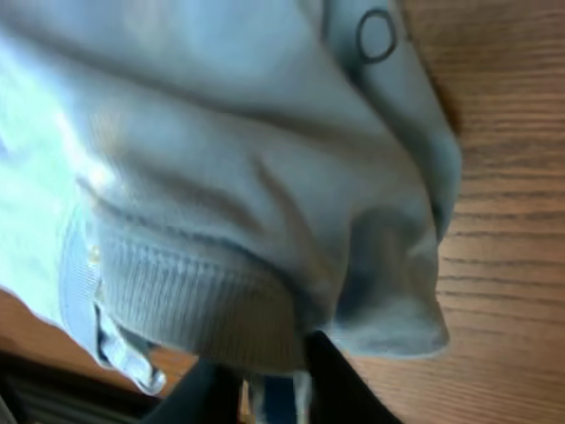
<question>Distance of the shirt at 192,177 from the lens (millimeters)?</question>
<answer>84 millimeters, roughly.</answer>
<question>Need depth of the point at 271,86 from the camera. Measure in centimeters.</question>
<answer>10.3 centimeters or so.</answer>
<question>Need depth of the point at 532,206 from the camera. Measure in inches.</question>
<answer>Its depth is about 5.5 inches.</answer>
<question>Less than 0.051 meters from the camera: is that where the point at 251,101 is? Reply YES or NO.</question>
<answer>NO.</answer>
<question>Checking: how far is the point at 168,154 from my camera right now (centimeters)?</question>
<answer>It's about 8.7 centimeters away.</answer>
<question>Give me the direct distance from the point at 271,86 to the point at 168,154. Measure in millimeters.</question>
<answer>It comes to 35 millimeters.</answer>
